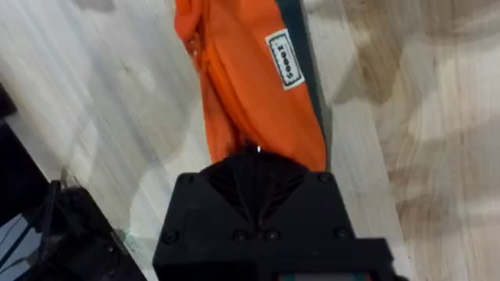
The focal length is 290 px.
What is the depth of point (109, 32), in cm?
27.4
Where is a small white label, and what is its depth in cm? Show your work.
Location: (285, 59)
Edges: (275, 32), (294, 86)
Size in the image = √((294 − 275)² + (86 − 32)²) = 57 px
True size ≈ 4.0 cm
Distance = focal length × true size / size in the image = 290 × 4.0 / 57 = 20.4 cm
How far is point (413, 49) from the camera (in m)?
0.20
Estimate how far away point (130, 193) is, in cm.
37.3
